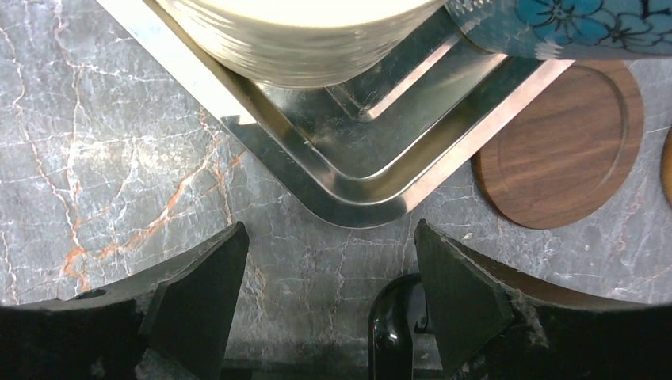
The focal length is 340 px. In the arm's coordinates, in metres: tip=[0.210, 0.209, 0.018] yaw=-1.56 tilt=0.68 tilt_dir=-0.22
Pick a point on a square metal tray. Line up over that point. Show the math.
Square metal tray: pixel (362, 142)
Going straight down, the gripper lands at: (329, 228)
Offset right in the picture ≈ 0.016 m
Offset up in the picture ≈ 0.036 m
Picture right, in the arm's axes = (cos(yaw), sin(yaw)) = (cos(-1.56), sin(-1.56)) = (0.011, -1.000)
Picture up, in the arm's axes = (-sin(yaw), cos(yaw)) = (1.000, 0.011)
Move = offset right × picture right + offset up × picture up = 0.016 × (0.011, -1.000) + 0.036 × (1.000, 0.011) = (0.036, -0.016) m
Target = tip + move = (0.210, 0.209) + (0.036, -0.016) = (0.246, 0.193) m
Distance to move = √(0.036² + (-0.016)²) = 0.039 m
Lined up to begin with (within 0.02 m)? 0.039 ≥ 0.02, so no
